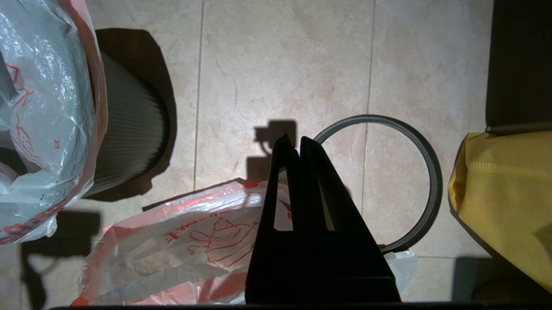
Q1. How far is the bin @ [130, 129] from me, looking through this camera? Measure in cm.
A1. 36.8 cm

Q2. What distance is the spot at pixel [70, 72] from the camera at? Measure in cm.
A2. 22.9 cm

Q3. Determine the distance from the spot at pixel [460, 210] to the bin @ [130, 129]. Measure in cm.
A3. 53.7 cm

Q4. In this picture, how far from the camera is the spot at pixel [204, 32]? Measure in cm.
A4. 48.7 cm

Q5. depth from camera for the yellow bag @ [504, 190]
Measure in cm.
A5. 40.5 cm

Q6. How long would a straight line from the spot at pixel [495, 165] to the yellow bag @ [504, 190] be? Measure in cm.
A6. 3.7 cm

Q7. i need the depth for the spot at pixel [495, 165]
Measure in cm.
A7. 41.4 cm

